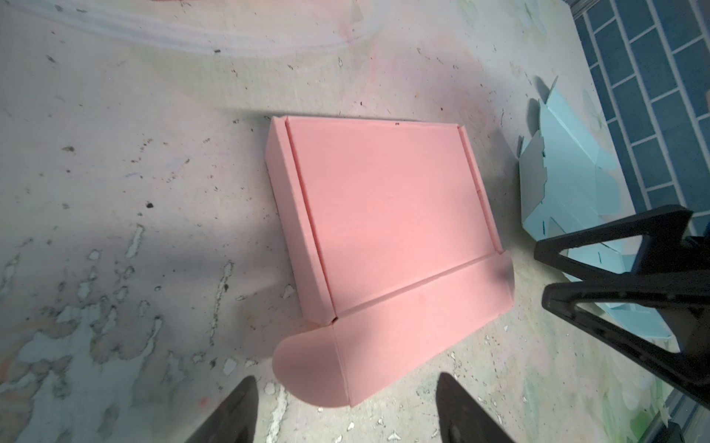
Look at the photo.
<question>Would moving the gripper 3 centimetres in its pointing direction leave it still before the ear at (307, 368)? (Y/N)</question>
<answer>N.</answer>
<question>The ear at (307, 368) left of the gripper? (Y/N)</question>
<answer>Y.</answer>
